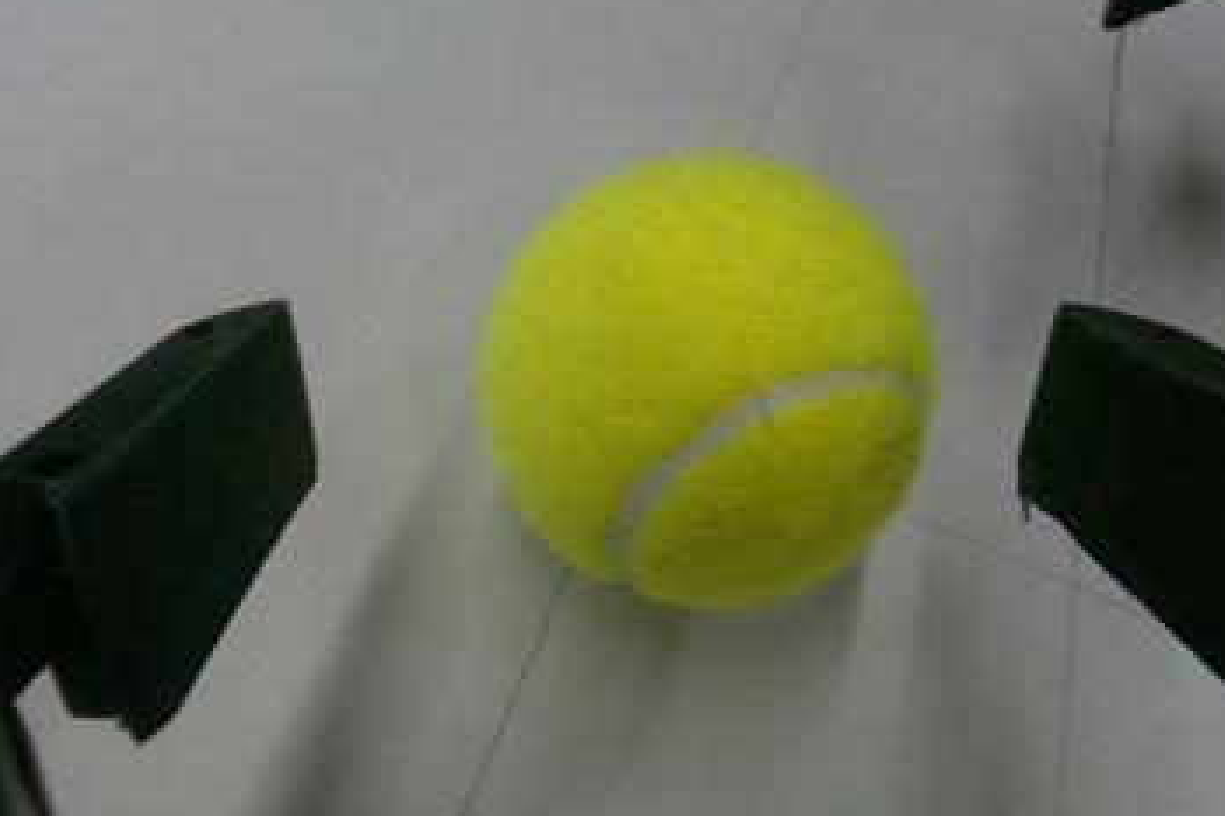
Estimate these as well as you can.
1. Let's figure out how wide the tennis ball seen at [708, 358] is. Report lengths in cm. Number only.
5.8
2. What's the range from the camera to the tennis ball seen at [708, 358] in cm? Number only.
8.4
